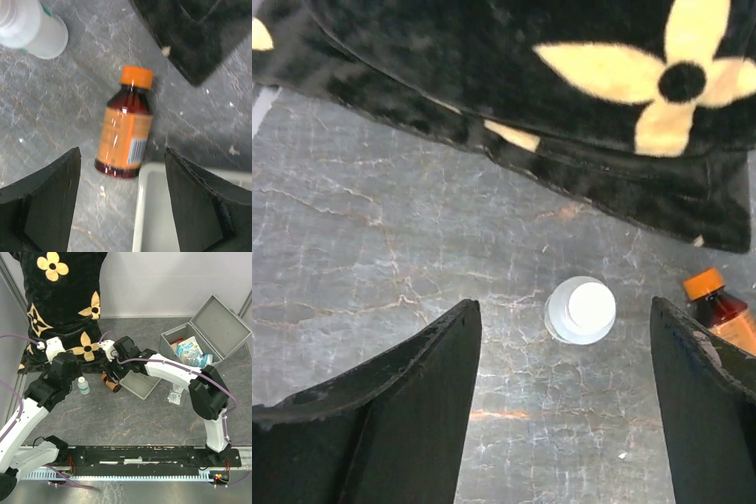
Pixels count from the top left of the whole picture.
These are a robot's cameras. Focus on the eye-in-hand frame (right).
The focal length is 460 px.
how far ahead along the gripper direction is the small white bottle @ column 581, row 310
Measure in centimeters.
=> roughly 6.6 cm
Does the ray from the fingers go within 5 cm of the small white bottle @ column 581, row 310? Return a boolean.
=> false
